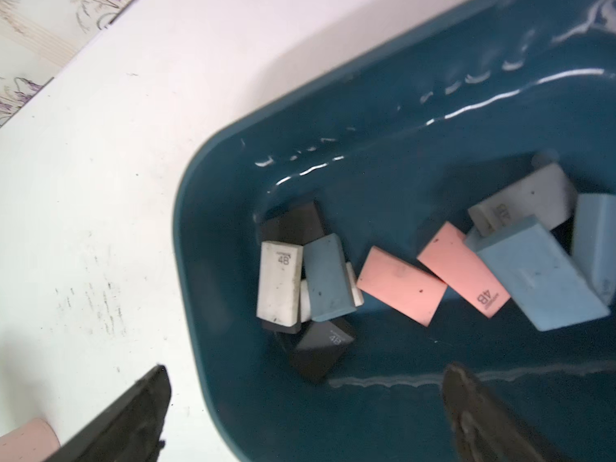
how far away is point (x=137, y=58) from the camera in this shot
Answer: 9.9 in.
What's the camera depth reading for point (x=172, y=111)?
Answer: 9.3 in.
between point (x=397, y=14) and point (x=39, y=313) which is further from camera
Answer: Point (x=39, y=313).
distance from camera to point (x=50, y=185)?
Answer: 12.3 in.
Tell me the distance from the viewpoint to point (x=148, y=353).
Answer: 10.2 in.
